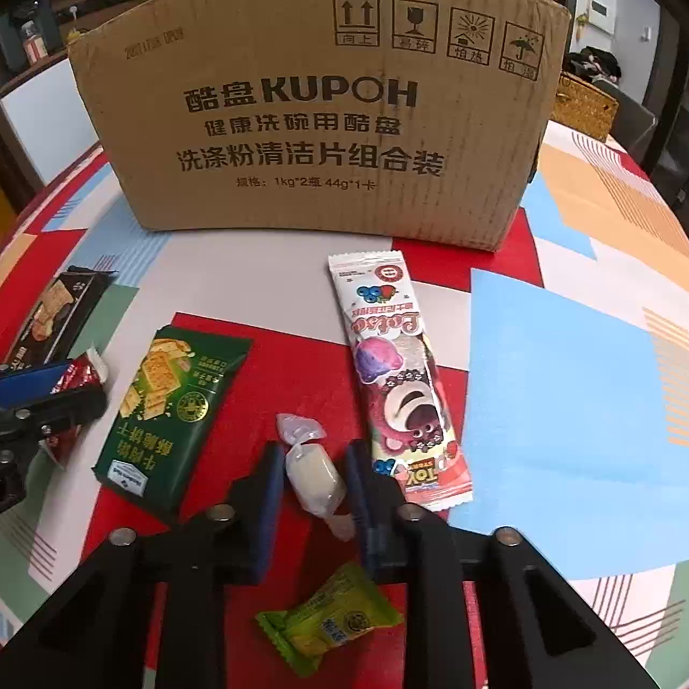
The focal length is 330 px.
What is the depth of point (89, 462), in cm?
13.3
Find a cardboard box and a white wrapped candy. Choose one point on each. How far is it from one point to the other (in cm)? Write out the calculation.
Cardboard box: at (315, 115), depth ≈ 11.6 cm
White wrapped candy: at (315, 474), depth ≈ 11.5 cm
Offset in the image plane ≈ 14.9 cm
Depth offset = 11.6 - 11.5 = 0.1 cm
Distance = √(offset in the image plane² + depth offset²) = √(14.9² + 0.1²) = 14.9 cm
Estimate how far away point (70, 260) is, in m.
0.209
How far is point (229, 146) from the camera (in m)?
0.136
